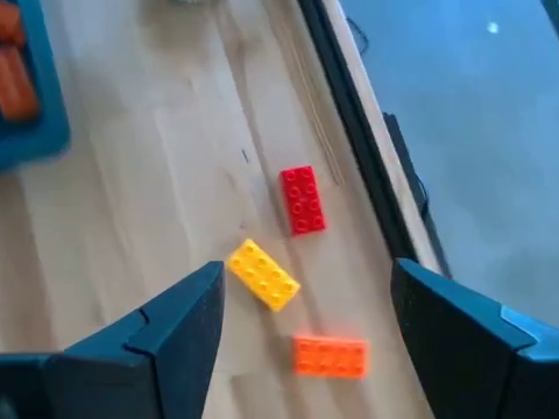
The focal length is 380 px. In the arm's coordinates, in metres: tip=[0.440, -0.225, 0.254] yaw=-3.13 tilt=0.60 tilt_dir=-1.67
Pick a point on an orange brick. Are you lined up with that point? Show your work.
Orange brick: pixel (330, 356)
Going straight down, the gripper lands at: (268, 293)
Offset right in the image ≈ 0.055 m
Offset up in the image ≈ -0.055 m
Image right, in the arm's axes = (cos(yaw), sin(yaw)) = (cos(-3.13), sin(-3.13)) = (-1.000, -0.012)
Image up, in the arm's axes = (-sin(yaw), cos(yaw)) = (0.012, -1.000)
Move = offset right · image right + offset up · image up = 0.055 · (-1.000, -0.012) + (-0.055) · (0.012, -1.000) = (-0.056, 0.054) m
New position = tip + move = (0.440, -0.225) + (-0.056, 0.054) = (0.384, -0.171) m
Distance to move = √((-0.056)² + 0.054²) = 0.078 m
Lined up (within 0.02 m)? 0.078 ≥ 0.02, so no
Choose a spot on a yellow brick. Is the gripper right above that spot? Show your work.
Yellow brick: pixel (273, 285)
Going straight down, the gripper lands at: (268, 293)
Offset right in the image ≈ 0.004 m
Offset up in the image ≈ 0.007 m
Image right, in the arm's axes = (cos(yaw), sin(yaw)) = (cos(-3.13), sin(-3.13)) = (-1.000, -0.012)
Image up, in the arm's axes = (-sin(yaw), cos(yaw)) = (0.012, -1.000)
Move = offset right · image right + offset up · image up = 0.004 · (-1.000, -0.012) + 0.007 · (0.012, -1.000) = (-0.004, -0.007) m
New position = tip + move = (0.440, -0.225) + (-0.004, -0.007) = (0.436, -0.232) m
Distance to move = √((-0.004)² + (-0.007)²) = 0.008 m
Lined up (within 0.02 m)? 0.008 < 0.02, so yes
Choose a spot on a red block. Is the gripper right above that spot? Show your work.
Red block: pixel (298, 178)
Going straight down, the gripper lands at: (268, 293)
Offset right in the image ≈ 0.028 m
Offset up in the image ≈ 0.108 m
Image right, in the arm's axes = (cos(yaw), sin(yaw)) = (cos(-3.13), sin(-3.13)) = (-1.000, -0.012)
Image up, in the arm's axes = (-sin(yaw), cos(yaw)) = (0.012, -1.000)
Move = offset right · image right + offset up · image up = 0.028 · (-1.000, -0.012) + 0.108 · (0.012, -1.000) = (-0.027, -0.108) m
New position = tip + move = (0.440, -0.225) + (-0.027, -0.108) = (0.413, -0.333) m
Distance to move = √((-0.027)² + (-0.108)²) = 0.111 m
Lined up (within 0.02 m)? 0.111 ≥ 0.02, so no
